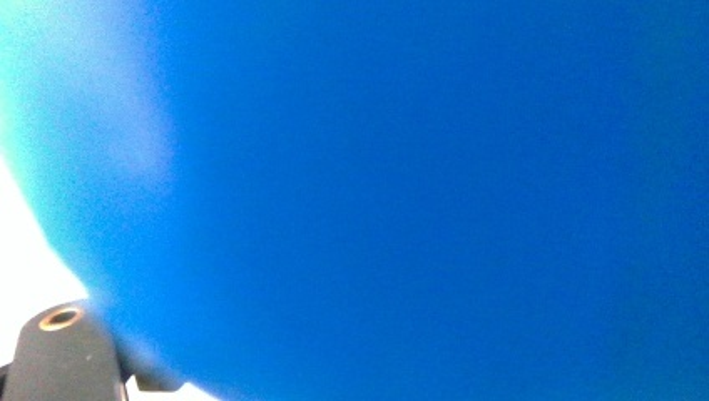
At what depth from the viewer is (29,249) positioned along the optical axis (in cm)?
20.1

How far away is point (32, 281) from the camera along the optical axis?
0.612 ft
